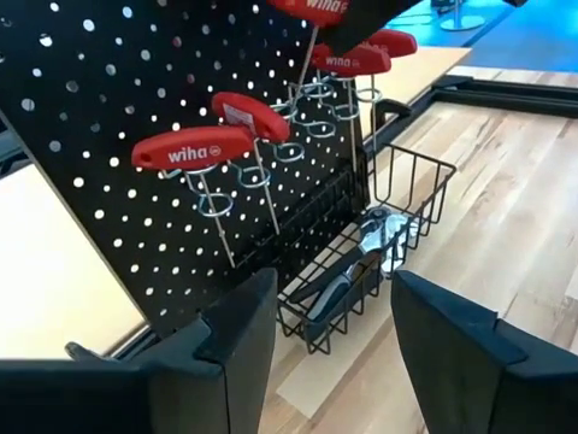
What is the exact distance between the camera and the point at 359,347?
15.26 inches

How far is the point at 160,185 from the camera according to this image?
0.29m

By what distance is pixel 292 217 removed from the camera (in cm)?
41.1

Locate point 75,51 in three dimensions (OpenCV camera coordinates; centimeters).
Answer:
(-12.3, -9.6, 22.7)

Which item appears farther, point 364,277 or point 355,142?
point 355,142

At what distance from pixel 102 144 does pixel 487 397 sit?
0.26 metres

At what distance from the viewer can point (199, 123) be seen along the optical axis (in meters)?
0.30

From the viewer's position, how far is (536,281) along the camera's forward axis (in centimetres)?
40.0

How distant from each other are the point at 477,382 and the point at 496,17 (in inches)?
170.36

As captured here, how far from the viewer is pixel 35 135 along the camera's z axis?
0.23m

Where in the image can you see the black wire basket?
(373, 258)

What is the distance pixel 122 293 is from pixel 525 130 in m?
0.66

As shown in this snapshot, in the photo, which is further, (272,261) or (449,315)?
(272,261)

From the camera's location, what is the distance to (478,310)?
7.7cm

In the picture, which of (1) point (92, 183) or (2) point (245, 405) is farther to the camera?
(1) point (92, 183)

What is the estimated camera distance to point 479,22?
3490 mm

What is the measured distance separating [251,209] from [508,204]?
1.143 feet

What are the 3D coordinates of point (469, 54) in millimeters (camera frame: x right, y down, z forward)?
(464, -417, 988)
